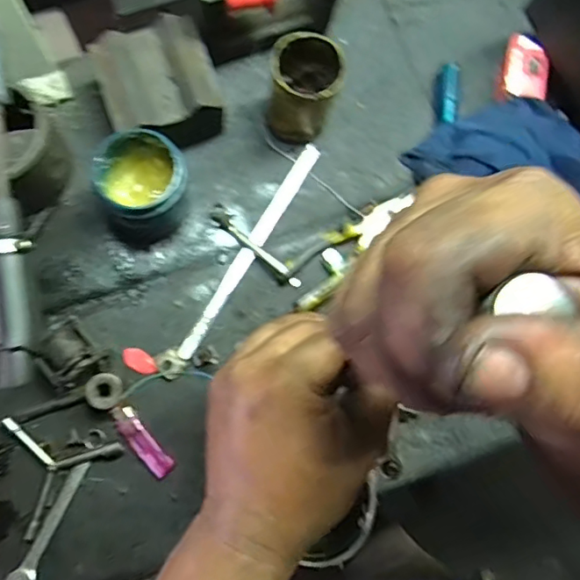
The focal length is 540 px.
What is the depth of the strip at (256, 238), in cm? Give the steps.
Edges: (315, 147), (180, 360)
Real span ≈ 28.7 cm
Apparent span = √((315 - 180)² + (360 - 147)²) = 252 px
Depth = focal length · real span / apparent span = 540 · 28.7 / 252 = 61.5 cm
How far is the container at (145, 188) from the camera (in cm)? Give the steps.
Edges: (139, 128), (139, 248)
Real span ≈ 13.0 cm
Apparent span = 248 - 128 = 120 px
Depth = focal length · real span / apparent span = 540 · 13.0 / 120 = 58.5 cm
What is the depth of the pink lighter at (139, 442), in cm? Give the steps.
Edges: (115, 407), (167, 474)
Real span ≈ 8.9 cm
Apparent span = √((167 - 115)² + (474 - 407)²) = 85 px
Depth = focal length · real span / apparent span = 540 · 8.9 / 85 = 56.5 cm
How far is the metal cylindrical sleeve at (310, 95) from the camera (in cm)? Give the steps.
Edges: (312, 31), (300, 145)
Real span ≈ 12.8 cm
Apparent span = √((312 - 300)² + (145 - 31)²) = 115 px
Depth = focal length · real span / apparent span = 540 · 12.8 / 115 = 60.1 cm
